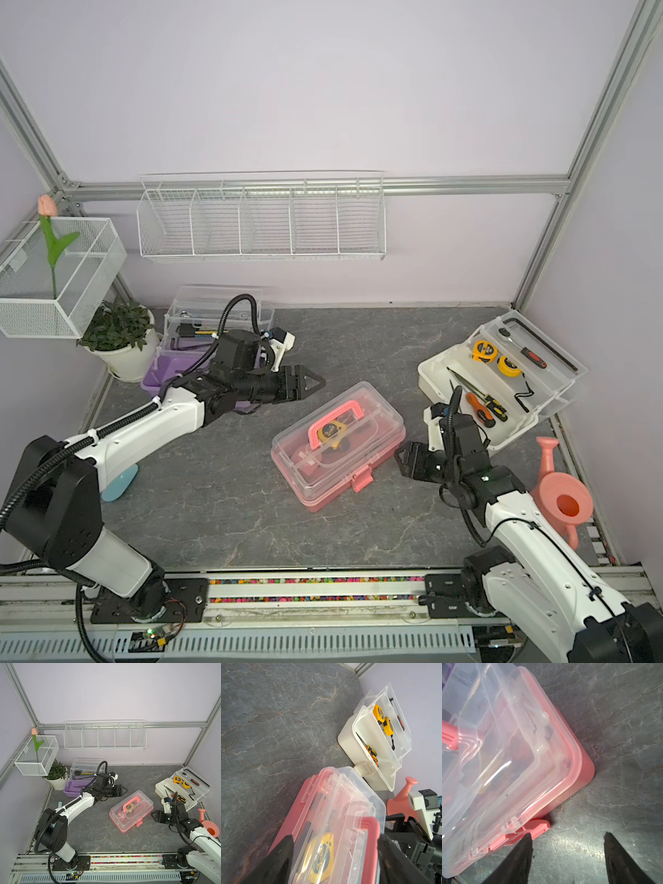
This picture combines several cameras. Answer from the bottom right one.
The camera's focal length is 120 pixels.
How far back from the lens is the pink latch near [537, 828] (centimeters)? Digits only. 17.5
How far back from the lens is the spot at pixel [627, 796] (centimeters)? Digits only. 14.0
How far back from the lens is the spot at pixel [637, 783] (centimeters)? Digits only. 13.5
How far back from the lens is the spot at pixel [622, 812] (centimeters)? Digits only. 14.2
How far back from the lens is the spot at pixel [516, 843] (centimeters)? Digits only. 21.8
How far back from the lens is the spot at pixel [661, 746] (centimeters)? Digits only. 12.4
